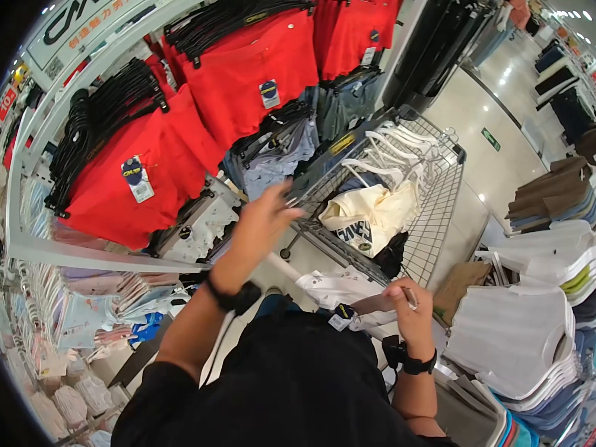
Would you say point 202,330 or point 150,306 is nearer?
point 202,330

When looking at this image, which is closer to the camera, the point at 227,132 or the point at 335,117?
the point at 227,132

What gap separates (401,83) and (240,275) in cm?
169.4

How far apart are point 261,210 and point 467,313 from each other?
3.790ft

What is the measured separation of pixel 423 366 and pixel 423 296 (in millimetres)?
130

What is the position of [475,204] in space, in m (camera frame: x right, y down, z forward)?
(1.416, -0.150, 1.426)

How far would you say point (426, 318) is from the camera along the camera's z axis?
281mm

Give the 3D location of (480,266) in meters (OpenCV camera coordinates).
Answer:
(1.084, 0.267, 1.026)

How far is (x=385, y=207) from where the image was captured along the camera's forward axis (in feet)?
2.893

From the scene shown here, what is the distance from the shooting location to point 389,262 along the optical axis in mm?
826

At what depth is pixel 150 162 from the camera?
0.322 meters

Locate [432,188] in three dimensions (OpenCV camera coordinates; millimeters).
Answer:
(645, -172, 960)

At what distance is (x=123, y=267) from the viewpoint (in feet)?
1.963

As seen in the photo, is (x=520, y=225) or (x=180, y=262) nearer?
(x=180, y=262)

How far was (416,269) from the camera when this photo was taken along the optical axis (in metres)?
0.701

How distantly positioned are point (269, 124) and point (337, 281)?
1.480 feet

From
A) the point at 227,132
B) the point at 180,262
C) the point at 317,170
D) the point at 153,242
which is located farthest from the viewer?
the point at 317,170

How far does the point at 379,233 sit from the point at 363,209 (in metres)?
0.115

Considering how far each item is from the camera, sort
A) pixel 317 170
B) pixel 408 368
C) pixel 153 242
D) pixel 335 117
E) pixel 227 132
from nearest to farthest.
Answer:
pixel 408 368, pixel 227 132, pixel 153 242, pixel 335 117, pixel 317 170

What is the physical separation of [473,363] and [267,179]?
46.43 inches

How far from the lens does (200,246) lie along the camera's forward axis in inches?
30.09

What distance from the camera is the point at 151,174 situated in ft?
1.118

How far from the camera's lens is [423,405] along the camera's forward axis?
0.899 ft
